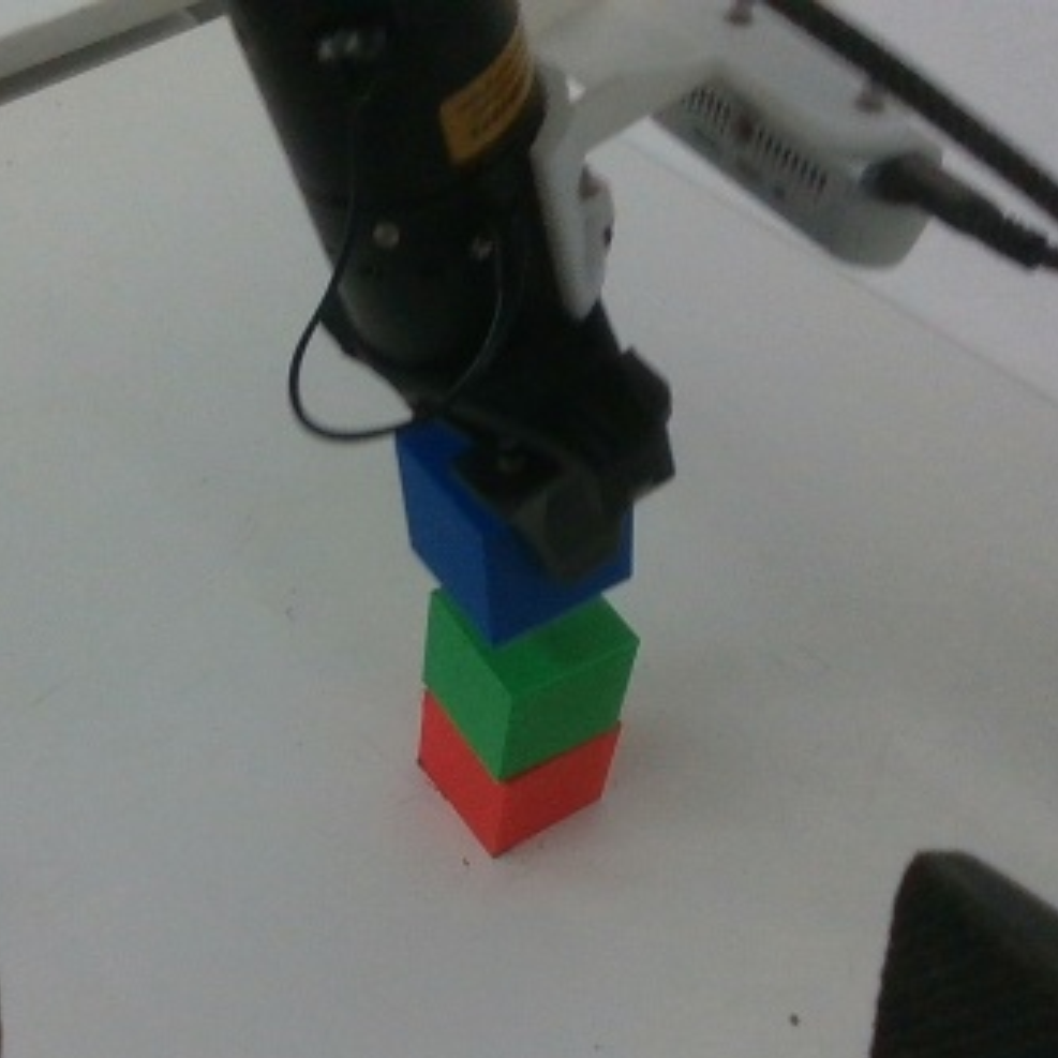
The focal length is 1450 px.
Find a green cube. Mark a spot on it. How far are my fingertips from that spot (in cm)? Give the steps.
Where the fingertips would meet: at (438, 963), depth ≈ 11.9 cm
Green cube: at (532, 693), depth ≈ 46.1 cm
Ahead = object depth − fingertip depth = 46.1 − 11.9 = 34.2 cm
Right of the fingertips ≈ 4.9 cm
Down from the fingertips ≈ 0.6 cm
Straight-line distance = √(ahead² + right² + down²) = √(34.2² + 4.9² + 0.6²) = 34.6 cm
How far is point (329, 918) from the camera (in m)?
0.515
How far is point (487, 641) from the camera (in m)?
0.432
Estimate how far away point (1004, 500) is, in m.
0.653
